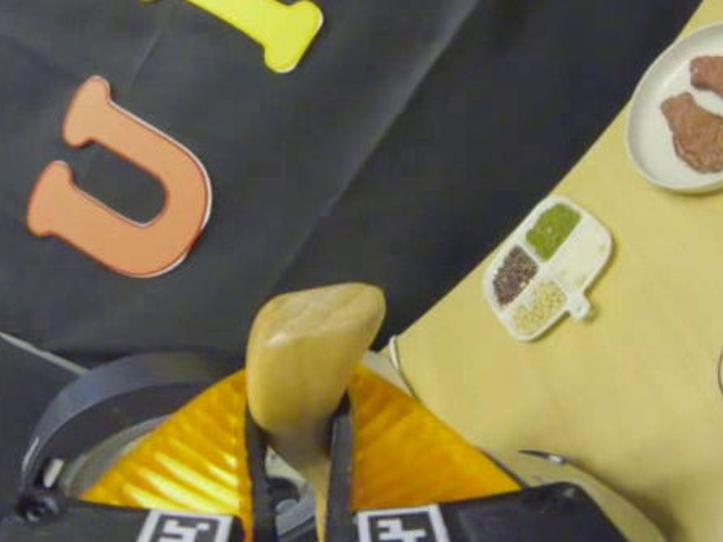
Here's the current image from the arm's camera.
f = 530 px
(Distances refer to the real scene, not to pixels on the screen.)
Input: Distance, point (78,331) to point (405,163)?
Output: About 0.644 metres.
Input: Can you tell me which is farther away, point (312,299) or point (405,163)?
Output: Farther: point (405,163)
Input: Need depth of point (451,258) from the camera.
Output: I'd estimate 0.838 metres.
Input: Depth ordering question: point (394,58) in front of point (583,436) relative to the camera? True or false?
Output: False.
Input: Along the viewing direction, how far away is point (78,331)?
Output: It's 0.809 metres away.
